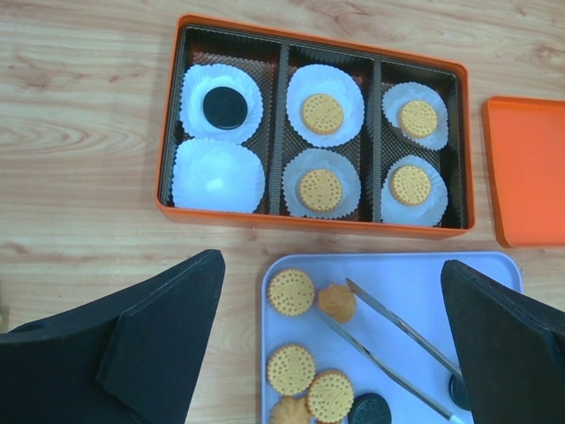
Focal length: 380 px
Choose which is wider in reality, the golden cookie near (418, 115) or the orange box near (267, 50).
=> orange box
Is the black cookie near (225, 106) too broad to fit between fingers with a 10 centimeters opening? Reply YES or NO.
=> NO
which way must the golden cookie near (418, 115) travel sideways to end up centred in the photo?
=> left
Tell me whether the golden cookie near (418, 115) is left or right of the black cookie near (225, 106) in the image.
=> right
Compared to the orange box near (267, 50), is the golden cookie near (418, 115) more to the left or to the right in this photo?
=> right
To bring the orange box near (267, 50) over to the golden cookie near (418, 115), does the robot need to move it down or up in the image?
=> down
